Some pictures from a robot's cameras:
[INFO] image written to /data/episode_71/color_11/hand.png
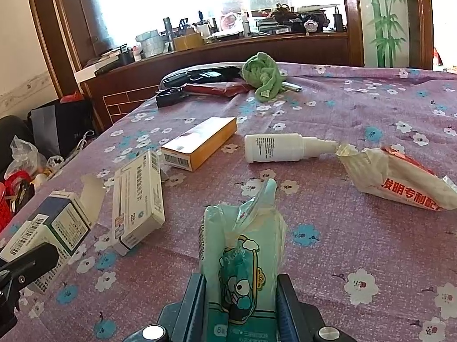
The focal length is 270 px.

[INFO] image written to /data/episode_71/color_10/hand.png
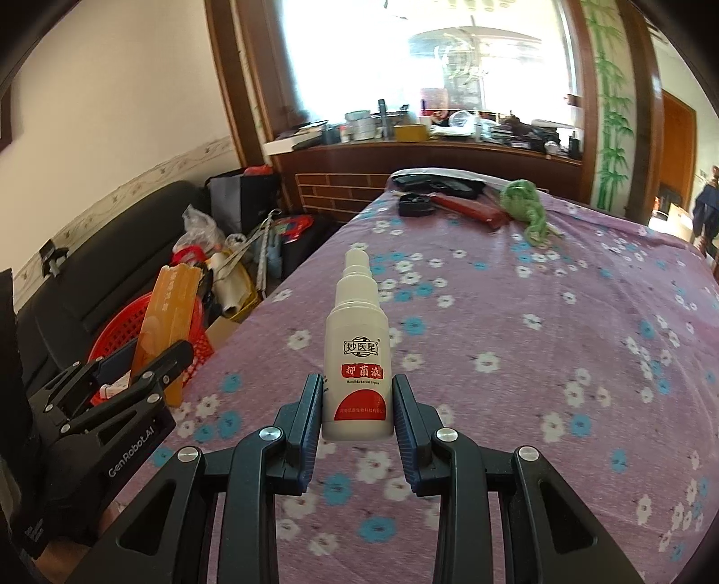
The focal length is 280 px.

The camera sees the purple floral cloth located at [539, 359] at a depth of 0.22 m.
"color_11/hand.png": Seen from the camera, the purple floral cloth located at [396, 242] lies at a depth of 0.17 m.
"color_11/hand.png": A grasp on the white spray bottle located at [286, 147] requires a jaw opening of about 0.03 m.
